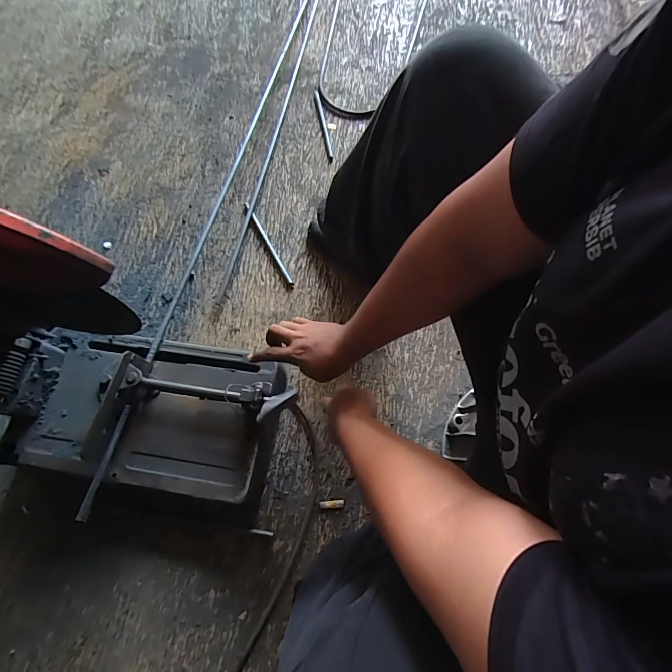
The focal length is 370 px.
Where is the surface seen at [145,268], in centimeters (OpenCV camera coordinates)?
(-42.9, -15.1, 82.9)

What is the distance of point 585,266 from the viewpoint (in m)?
0.19

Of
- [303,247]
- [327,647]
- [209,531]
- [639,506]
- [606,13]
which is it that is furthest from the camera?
[606,13]

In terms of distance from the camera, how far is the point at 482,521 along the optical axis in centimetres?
22.9

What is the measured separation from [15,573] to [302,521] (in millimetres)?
459

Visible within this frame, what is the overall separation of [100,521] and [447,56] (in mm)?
792

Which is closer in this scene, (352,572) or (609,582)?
(609,582)

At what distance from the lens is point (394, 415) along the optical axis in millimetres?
682

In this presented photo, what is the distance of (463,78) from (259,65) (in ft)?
3.17

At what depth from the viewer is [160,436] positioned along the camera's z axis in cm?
61.8

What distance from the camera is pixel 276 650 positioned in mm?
557

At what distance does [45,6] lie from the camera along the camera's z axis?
4.098 ft

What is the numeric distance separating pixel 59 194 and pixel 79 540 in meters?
0.81

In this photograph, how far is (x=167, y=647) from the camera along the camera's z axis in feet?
1.84

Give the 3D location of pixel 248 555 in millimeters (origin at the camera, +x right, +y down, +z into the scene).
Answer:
(-145, 363, 608)

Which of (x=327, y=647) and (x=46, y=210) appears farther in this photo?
(x=46, y=210)

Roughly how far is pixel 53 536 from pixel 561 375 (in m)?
0.76

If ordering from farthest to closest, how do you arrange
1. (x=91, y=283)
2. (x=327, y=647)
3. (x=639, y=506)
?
(x=91, y=283)
(x=327, y=647)
(x=639, y=506)

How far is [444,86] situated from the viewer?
0.36 m

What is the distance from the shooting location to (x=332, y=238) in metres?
0.71

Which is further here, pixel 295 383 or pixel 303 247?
pixel 303 247

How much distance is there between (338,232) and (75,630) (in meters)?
0.76

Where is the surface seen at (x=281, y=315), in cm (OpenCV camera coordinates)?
(-11.5, -4.2, 77.1)
